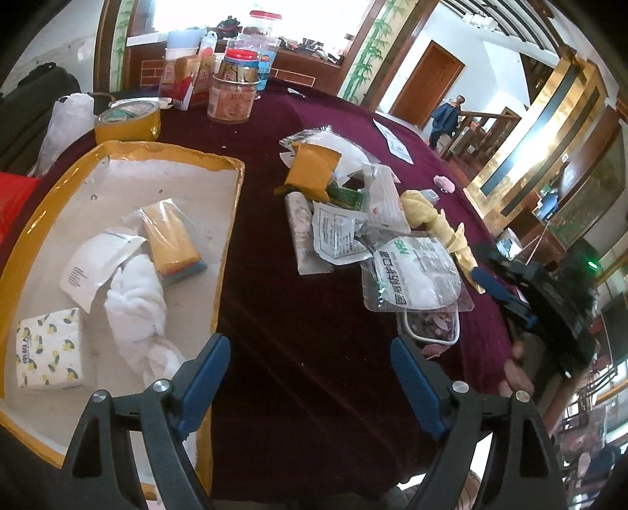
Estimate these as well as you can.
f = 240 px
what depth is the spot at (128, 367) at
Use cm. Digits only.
11.6
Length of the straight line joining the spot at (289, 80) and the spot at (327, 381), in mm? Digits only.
1298
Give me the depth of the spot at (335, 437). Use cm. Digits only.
14.6
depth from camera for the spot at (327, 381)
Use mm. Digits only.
170
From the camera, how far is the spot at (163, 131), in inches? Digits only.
10.9
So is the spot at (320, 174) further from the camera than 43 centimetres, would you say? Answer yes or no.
No.
